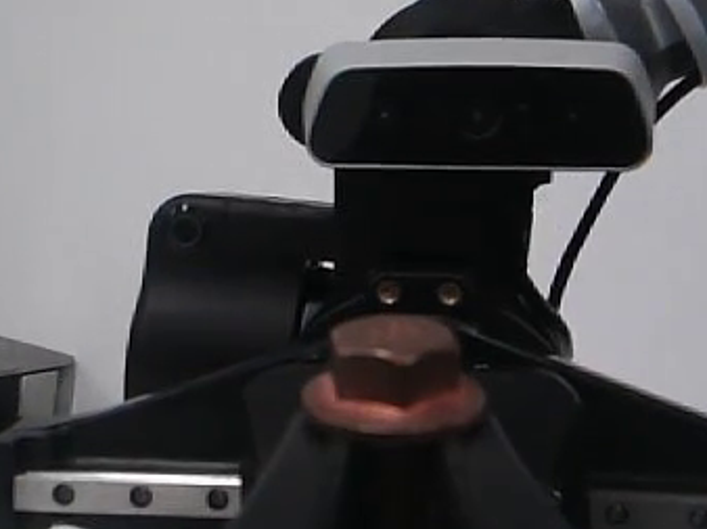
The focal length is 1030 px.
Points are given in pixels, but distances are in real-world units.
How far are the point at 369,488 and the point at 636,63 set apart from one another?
0.125 meters

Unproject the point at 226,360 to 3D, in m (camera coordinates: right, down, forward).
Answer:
(-0.029, 0.022, 0.243)

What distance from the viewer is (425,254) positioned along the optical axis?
223mm

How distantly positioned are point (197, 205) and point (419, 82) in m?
0.082

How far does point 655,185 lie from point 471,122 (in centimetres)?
49.4

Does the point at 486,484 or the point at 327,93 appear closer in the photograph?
the point at 486,484

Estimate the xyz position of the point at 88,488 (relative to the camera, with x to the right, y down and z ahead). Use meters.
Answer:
(-0.048, 0.040, 0.191)

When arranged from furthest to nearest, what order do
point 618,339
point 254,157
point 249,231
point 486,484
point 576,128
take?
1. point 254,157
2. point 618,339
3. point 249,231
4. point 576,128
5. point 486,484

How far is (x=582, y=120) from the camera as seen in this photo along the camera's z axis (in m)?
0.199

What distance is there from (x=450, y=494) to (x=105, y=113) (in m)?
0.819

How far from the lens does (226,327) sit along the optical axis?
0.806 ft

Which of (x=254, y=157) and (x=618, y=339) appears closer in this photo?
(x=618, y=339)

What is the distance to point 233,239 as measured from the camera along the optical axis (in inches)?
10.05

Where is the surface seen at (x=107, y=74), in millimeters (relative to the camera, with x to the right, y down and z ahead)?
(-206, -160, 868)

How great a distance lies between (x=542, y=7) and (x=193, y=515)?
139 millimetres

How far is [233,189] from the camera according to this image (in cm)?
81.8

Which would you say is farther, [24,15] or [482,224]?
[24,15]

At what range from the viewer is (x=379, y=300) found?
216mm

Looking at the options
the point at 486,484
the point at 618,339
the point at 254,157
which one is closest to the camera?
the point at 486,484

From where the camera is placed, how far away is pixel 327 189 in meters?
0.781

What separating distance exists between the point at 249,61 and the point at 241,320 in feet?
1.919

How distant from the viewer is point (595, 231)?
0.685 m

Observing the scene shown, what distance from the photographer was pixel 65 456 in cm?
19.6
